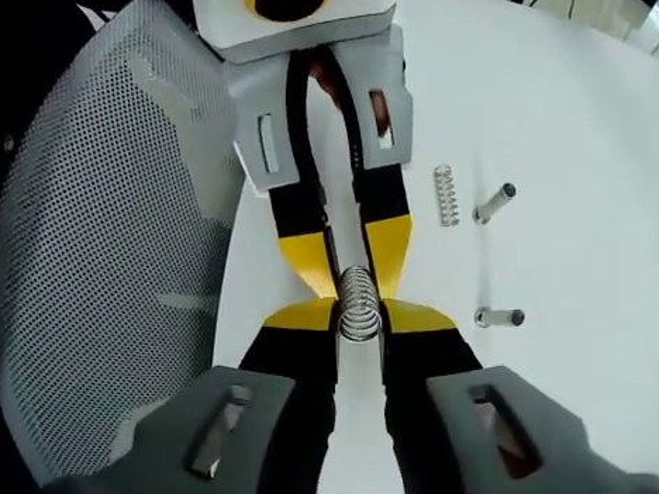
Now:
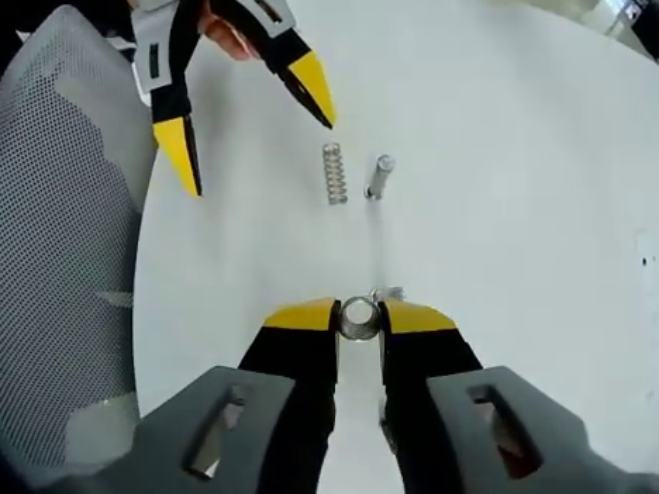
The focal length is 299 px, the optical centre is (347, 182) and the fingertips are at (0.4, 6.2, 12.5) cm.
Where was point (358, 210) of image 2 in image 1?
[468, 233]
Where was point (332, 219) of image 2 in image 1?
[444, 240]
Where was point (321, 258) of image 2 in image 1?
[433, 279]
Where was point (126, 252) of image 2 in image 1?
[210, 259]
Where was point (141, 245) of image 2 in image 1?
[233, 256]
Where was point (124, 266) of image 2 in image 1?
[208, 272]
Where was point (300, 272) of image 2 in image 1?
[411, 290]
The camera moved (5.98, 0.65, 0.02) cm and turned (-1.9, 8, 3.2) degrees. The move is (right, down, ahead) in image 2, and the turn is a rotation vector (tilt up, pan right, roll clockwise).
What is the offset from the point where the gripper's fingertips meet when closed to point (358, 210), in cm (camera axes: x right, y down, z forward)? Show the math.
In image 1: (468, 233)
Lens distortion: too large to triangulate
Depth: about 24.7 cm
Right of the camera = (x - centre x) * depth / focal length = (358 - 347) * 24.7 / 299 = 0.9 cm
Down from the camera = (y - centre y) * depth / focal length = (210 - 182) * 24.7 / 299 = 2.3 cm
Offset = (right, down, depth) - fingertips = (0.9, 2.3, 24.7) - (0.4, 6.2, 12.5) = (0.5, -3.9, 12.2) cm
Between the fingers? no
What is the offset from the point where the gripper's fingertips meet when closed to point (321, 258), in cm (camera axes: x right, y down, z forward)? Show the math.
In image 1: (433, 279)
Lens distortion: too large to triangulate
Depth: about 22.7 cm
Right of the camera = (x - centre x) * depth / focal length = (321 - 347) * 22.7 / 299 = -2.0 cm
Down from the camera = (y - centre y) * depth / focal length = (258 - 182) * 22.7 / 299 = 5.8 cm
Offset = (right, down, depth) - fingertips = (-2.0, 5.8, 22.7) - (0.4, 6.2, 12.5) = (-2.4, -0.4, 10.2) cm
Between the fingers? no
